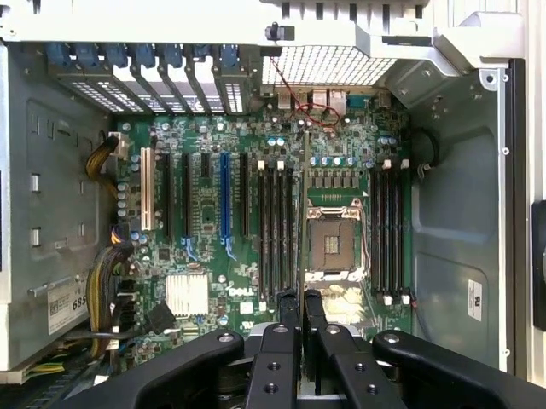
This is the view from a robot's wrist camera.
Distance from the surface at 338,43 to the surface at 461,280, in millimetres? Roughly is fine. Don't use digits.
two hundred nineteen millimetres
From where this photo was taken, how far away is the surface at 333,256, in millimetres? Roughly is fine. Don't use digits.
three hundred seventy-one millimetres
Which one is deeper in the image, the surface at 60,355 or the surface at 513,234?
the surface at 60,355
